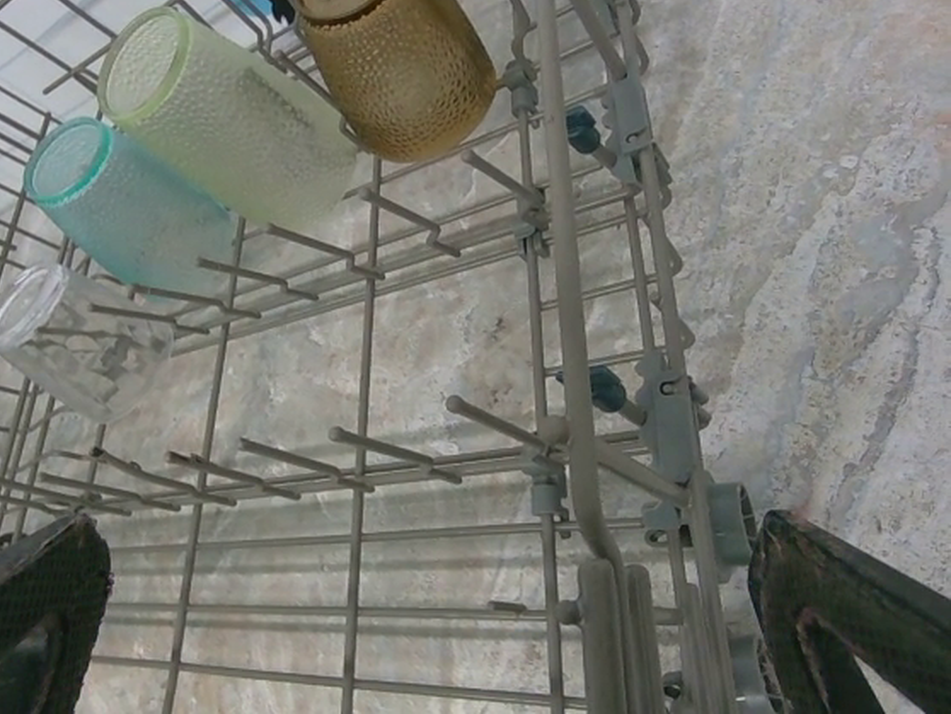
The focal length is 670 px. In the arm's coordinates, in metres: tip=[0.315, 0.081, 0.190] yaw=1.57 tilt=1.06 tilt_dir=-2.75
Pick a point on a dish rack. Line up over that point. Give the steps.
Dish rack: pixel (600, 616)
Spot straight below the gripper: (719, 611)
Offset right in the picture ≈ 0.016 m (measured parallel to the ground, though from here the point appears left of the landing spot)
Offset up in the picture ≈ -0.008 m
Picture right, in the arm's axes = (cos(yaw), sin(yaw)) = (cos(1.57), sin(1.57)) = (0.001, 1.000)
Picture up, in the arm's axes = (-sin(yaw), cos(yaw)) = (-1.000, 0.001)
Move = offset right × picture right + offset up × picture up = 0.016 × (0.001, 1.000) + (-0.008) × (-1.000, 0.001) = (0.008, 0.016) m
Goal = tip + move = (0.315, 0.081) + (0.008, 0.016) = (0.323, 0.097) m
Length of the move = √(0.008² + 0.016²) = 0.018 m
Lined up already (within 0.02 m)? 0.018 < 0.02, so yes
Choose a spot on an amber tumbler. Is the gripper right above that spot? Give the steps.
Amber tumbler: pixel (399, 53)
Spot straight below the gripper: (719, 611)
Offset right in the picture ≈ -0.057 m
Offset up in the picture ≈ 0.201 m
Picture right, in the arm's axes = (cos(yaw), sin(yaw)) = (cos(1.57), sin(1.57)) = (0.001, 1.000)
Picture up, in the arm's axes = (-sin(yaw), cos(yaw)) = (-1.000, 0.001)
Move = offset right × picture right + offset up × picture up = -0.057 × (0.001, 1.000) + 0.201 × (-1.000, 0.001) = (-0.201, -0.057) m
Goal = tip + move = (0.315, 0.081) + (-0.201, -0.057) = (0.114, 0.024) m
Length of the move = √((-0.201)² + (-0.057)²) = 0.209 m
Lined up (within 0.02 m)? 0.209 ≥ 0.02, so no
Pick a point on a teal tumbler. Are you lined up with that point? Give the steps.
Teal tumbler: pixel (142, 220)
Spot straight below the gripper: (719, 611)
Offset right in the picture ≈ -0.234 m
Offset up in the picture ≈ 0.195 m
Picture right, in the arm's axes = (cos(yaw), sin(yaw)) = (cos(1.57), sin(1.57)) = (0.001, 1.000)
Picture up, in the arm's axes = (-sin(yaw), cos(yaw)) = (-1.000, 0.001)
Move = offset right × picture right + offset up × picture up = -0.234 × (0.001, 1.000) + 0.195 × (-1.000, 0.001) = (-0.195, -0.234) m
Goal = tip + move = (0.315, 0.081) + (-0.195, -0.234) = (0.120, -0.153) m
Length of the move = √((-0.195)² + (-0.234)²) = 0.305 m
Lined up (within 0.02 m)? 0.305 ≥ 0.02, so no
